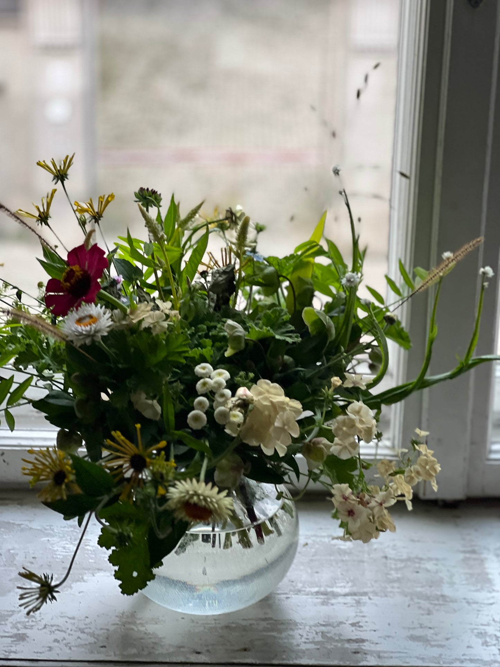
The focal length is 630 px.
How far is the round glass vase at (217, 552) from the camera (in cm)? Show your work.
Edges: (164, 607), (288, 491)
Real size ~ 19.4 cm
Size in pixels = sqrt((288 - 164)**2 + (607 - 491)**2) = 170 px
Depth = focal length * real size / size in pixels = 630 * 19.4 / 170 = 71.9 cm
